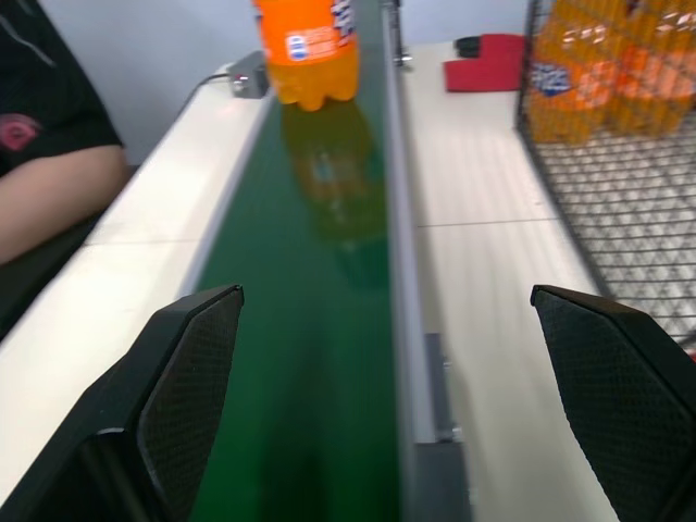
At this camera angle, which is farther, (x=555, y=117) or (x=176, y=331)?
(x=555, y=117)

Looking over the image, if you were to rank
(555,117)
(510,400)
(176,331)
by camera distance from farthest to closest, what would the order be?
(555,117)
(510,400)
(176,331)

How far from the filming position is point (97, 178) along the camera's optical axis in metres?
0.501

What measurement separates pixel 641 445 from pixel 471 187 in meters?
0.281

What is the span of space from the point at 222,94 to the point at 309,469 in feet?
1.755

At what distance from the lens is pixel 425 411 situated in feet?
0.408

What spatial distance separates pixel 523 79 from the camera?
34.9 cm

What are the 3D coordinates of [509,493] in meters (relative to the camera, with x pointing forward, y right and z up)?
(0.167, 0.063, -0.091)

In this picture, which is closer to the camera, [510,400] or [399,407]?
[399,407]

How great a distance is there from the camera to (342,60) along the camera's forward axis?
28.0cm

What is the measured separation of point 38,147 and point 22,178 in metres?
0.046

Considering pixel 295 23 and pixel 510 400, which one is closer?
pixel 510 400

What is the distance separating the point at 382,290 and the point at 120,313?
205 millimetres

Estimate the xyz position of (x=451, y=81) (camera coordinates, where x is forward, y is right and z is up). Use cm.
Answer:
(46.4, 11.2, 19.7)

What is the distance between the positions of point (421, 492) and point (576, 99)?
31.4 cm

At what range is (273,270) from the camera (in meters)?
0.177

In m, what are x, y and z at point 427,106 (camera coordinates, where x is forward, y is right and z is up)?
(0.439, 0.081, 0.160)

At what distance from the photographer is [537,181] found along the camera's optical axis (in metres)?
0.323

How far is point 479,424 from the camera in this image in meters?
0.189

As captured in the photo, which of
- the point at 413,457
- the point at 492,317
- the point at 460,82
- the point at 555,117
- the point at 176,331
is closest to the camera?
the point at 176,331

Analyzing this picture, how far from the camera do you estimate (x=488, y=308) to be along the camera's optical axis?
0.785ft

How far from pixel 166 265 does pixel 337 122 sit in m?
0.160

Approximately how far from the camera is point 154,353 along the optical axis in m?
0.066
